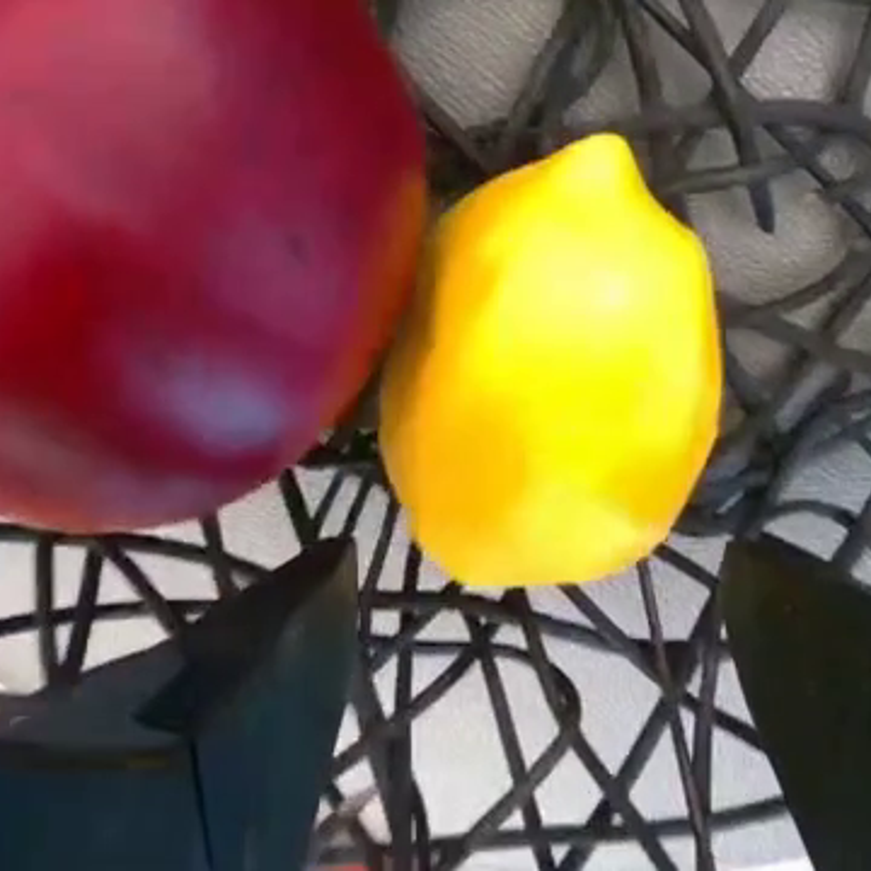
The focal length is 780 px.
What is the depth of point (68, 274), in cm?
7.2
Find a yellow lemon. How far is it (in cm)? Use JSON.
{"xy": [545, 364], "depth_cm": 10.3}
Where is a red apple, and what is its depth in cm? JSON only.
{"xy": [64, 243], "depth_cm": 7.1}
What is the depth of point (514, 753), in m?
0.20
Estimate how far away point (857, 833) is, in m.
0.07
